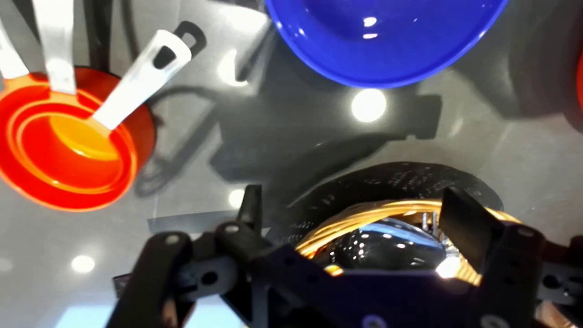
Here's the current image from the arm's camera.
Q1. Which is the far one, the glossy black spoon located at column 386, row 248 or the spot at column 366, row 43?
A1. The glossy black spoon located at column 386, row 248.

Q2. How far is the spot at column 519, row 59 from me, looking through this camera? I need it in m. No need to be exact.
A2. 0.24 m.

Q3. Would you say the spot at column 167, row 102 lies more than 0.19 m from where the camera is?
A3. Yes.

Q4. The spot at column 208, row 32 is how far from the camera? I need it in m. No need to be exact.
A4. 0.23 m.

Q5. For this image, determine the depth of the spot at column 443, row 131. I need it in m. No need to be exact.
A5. 0.27 m.

